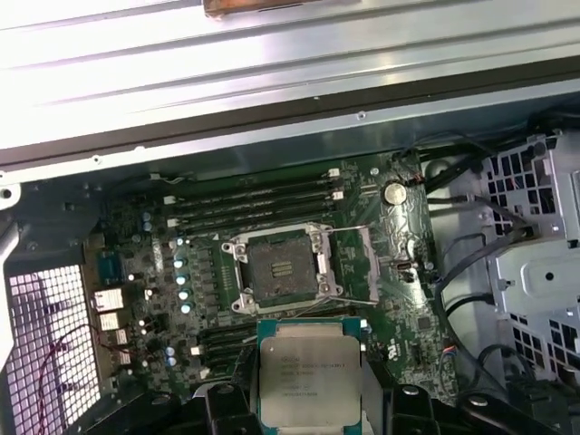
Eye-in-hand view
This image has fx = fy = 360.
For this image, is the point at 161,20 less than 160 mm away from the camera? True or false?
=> false
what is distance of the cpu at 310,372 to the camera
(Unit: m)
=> approx. 0.152 m
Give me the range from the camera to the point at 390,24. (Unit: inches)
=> approx. 14.0 in
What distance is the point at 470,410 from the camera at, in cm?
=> approx. 10.2 cm
